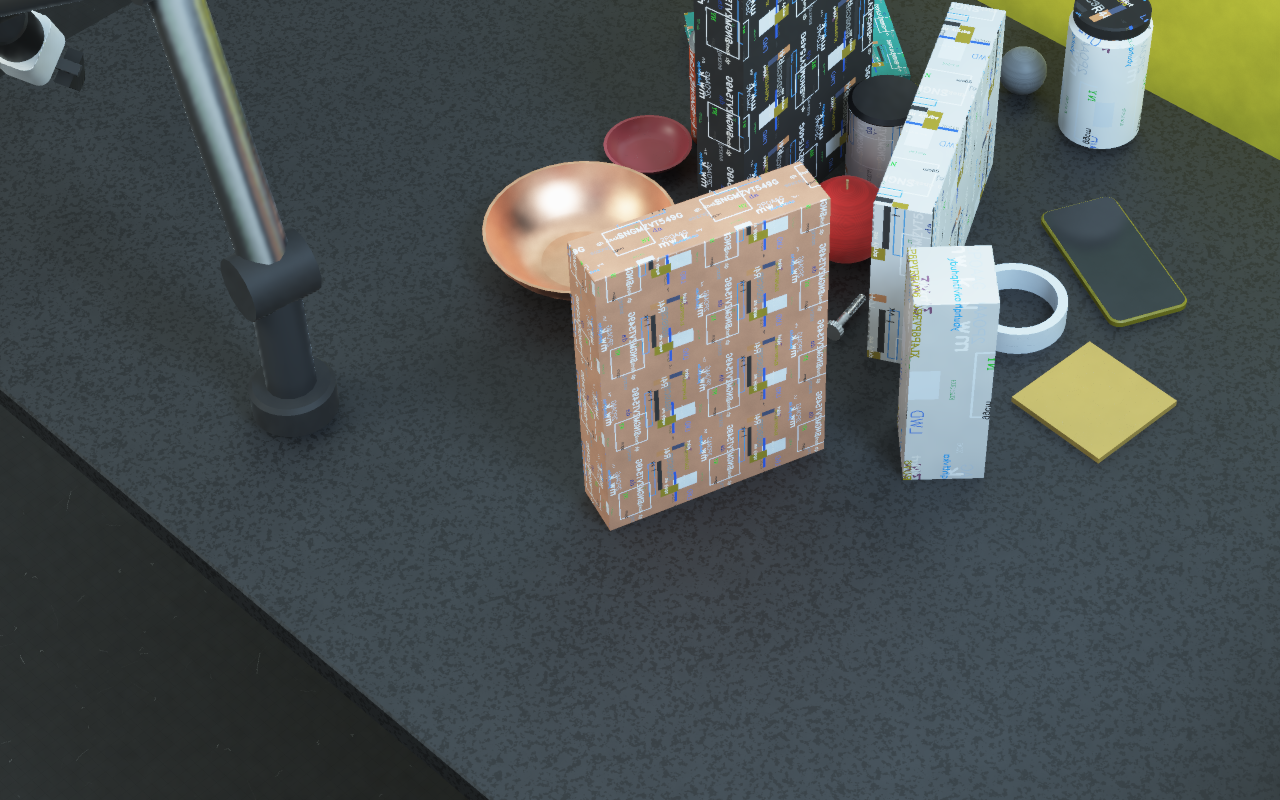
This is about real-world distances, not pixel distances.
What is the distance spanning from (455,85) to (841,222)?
476 mm

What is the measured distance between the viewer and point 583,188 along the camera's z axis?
2413 mm

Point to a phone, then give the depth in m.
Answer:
(1113,262), 2.343 m

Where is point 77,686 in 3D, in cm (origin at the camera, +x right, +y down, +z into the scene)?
(-64.2, 32.7, 289.9)

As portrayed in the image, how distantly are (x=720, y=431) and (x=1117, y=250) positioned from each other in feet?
1.541

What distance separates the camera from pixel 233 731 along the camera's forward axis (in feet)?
9.342

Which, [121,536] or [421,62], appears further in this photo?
[121,536]

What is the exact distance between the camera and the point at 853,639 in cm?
205.8

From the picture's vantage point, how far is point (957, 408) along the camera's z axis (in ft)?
6.928

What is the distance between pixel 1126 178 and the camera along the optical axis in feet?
7.992

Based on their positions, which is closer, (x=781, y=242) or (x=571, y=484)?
(x=781, y=242)

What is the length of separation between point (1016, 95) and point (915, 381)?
1.789ft

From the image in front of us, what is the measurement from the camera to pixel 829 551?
2.123m

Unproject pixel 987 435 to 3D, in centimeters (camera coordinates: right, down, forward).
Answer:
(29.2, 3.0, 213.5)

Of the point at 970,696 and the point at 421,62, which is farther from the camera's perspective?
the point at 421,62

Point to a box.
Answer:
[947,361]

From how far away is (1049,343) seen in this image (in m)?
2.280

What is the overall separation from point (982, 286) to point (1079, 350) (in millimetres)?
264

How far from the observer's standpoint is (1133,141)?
2.473m
